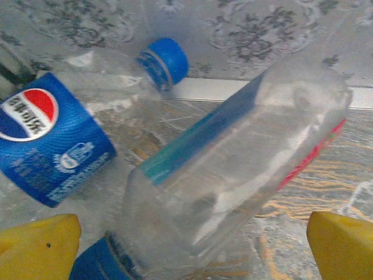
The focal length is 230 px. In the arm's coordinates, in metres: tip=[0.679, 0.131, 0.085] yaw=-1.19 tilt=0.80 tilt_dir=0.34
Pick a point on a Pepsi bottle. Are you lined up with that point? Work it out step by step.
Pepsi bottle: pixel (58, 135)
Spot straight below the gripper: (189, 225)
Gap right in the image ≈ -0.059 m
Gap up in the image ≈ 0.036 m
Image right, in the arm's axes = (cos(yaw), sin(yaw)) = (cos(-1.19), sin(-1.19)) = (0.372, -0.928)
Image up, in the arm's axes = (-sin(yaw), cos(yaw)) = (0.928, 0.372)
Move = gap right × image right + gap up × image up = -0.059 × (0.372, -0.928) + 0.036 × (0.928, 0.372) = (0.011, 0.068) m
New position = tip + move = (0.679, 0.131) + (0.011, 0.068) = (0.690, 0.199) m
Distance to move = √(0.011² + 0.068²) = 0.069 m
Lined up (within 0.02 m)? 0.069 ≥ 0.02, so no
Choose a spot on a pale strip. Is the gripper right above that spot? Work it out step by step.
Pale strip: pixel (210, 87)
Spot straight below the gripper: (189, 225)
Gap right in the image ≈ 0.016 m
Gap up in the image ≈ 0.099 m
Image right, in the arm's axes = (cos(yaw), sin(yaw)) = (cos(-1.19), sin(-1.19)) = (0.372, -0.928)
Image up, in the arm's axes = (-sin(yaw), cos(yaw)) = (0.928, 0.372)
Move = gap right × image right + gap up × image up = 0.016 × (0.372, -0.928) + 0.099 × (0.928, 0.372) = (0.098, 0.022) m
New position = tip + move = (0.679, 0.131) + (0.098, 0.022) = (0.777, 0.153) m
Distance to move = √(0.098² + 0.022²) = 0.100 m
Lined up (within 0.02 m)? 0.100 ≥ 0.02, so no
